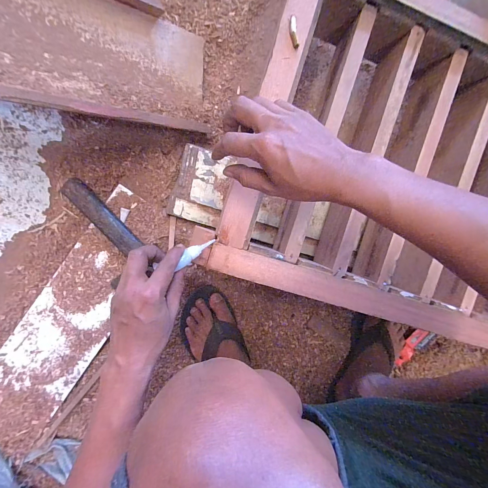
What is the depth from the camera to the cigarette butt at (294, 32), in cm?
36.1
